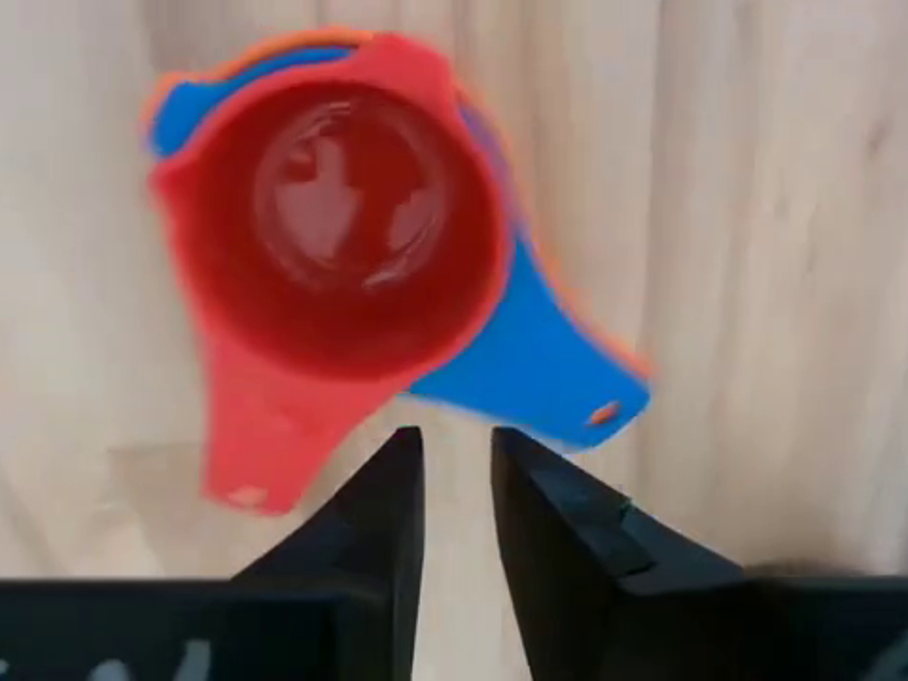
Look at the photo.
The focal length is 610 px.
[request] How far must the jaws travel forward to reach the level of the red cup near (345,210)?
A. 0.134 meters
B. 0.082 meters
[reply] B
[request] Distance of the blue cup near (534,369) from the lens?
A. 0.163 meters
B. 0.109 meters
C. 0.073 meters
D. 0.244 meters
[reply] A
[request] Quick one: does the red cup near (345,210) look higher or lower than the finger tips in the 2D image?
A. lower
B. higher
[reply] B
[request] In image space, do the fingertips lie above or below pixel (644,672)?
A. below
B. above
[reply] B
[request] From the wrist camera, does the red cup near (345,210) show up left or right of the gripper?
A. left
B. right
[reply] A
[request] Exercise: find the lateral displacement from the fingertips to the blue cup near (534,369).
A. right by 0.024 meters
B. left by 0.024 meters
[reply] A
